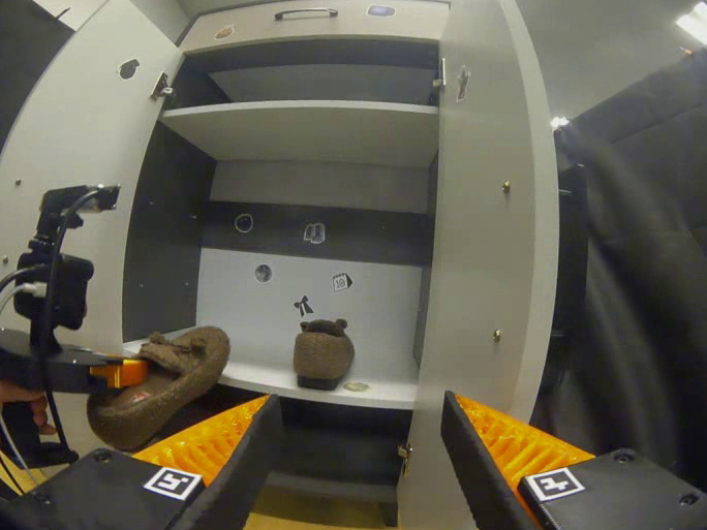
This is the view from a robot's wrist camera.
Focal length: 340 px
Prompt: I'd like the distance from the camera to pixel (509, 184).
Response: 180 mm

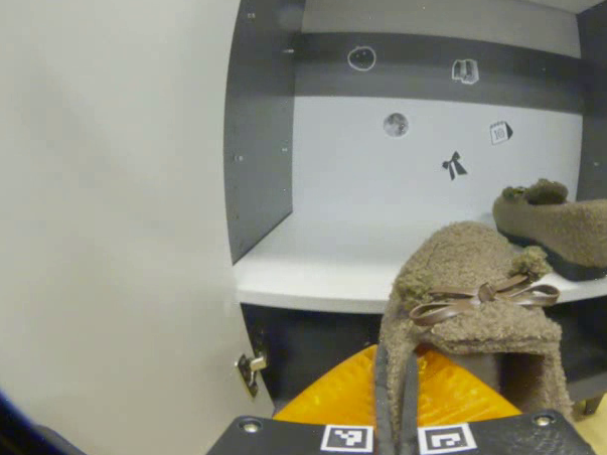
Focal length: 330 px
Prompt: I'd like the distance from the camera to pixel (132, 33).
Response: 127 mm

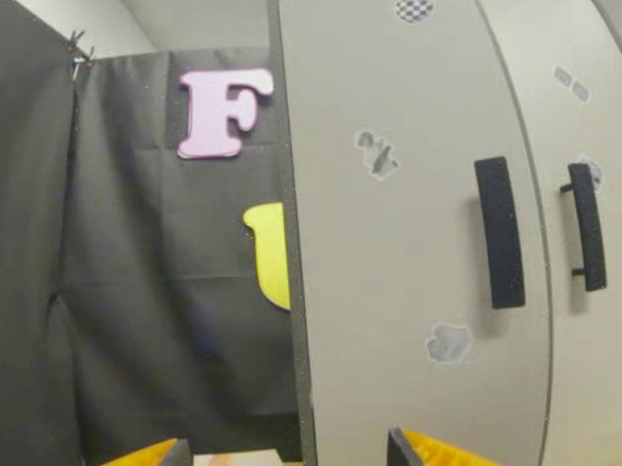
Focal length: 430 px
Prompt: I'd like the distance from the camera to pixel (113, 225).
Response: 1180 mm

